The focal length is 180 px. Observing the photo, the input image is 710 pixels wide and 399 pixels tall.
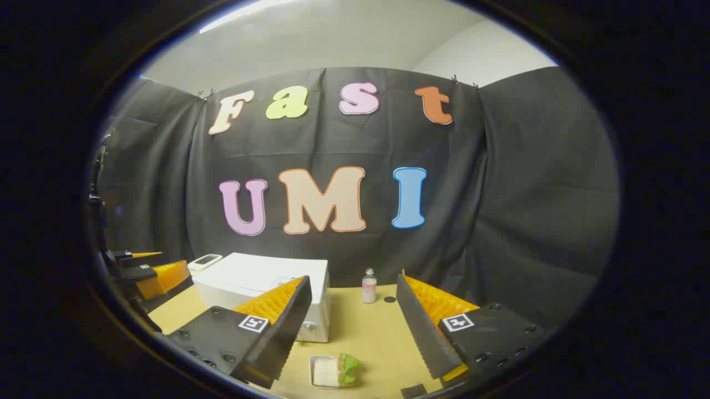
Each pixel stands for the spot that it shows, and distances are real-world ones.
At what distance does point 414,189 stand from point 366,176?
0.725ft

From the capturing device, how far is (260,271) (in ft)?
1.66

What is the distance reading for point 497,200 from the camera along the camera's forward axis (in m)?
0.66

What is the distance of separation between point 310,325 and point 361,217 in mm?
529

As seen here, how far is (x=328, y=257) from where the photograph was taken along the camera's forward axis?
31.01 inches

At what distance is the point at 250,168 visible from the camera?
696mm

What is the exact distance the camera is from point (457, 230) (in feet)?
2.65

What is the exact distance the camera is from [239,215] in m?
0.72

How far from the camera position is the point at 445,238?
2.651 ft

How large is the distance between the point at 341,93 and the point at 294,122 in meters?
0.28

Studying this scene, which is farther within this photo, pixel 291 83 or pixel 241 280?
pixel 291 83

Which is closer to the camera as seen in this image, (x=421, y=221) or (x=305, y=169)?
(x=305, y=169)

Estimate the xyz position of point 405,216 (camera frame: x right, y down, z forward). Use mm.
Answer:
(227, 61, 784)

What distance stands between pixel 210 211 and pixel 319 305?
2.564 feet

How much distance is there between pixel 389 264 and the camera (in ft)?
2.69

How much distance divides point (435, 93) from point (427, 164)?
1.624 ft

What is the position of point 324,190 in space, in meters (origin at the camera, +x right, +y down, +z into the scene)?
(-0.131, -0.067, 0.739)

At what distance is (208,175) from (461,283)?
5.063 feet

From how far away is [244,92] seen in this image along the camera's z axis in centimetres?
62.0

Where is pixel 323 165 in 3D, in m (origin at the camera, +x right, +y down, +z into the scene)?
(-0.133, -0.186, 0.726)

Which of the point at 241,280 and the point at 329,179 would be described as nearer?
the point at 241,280
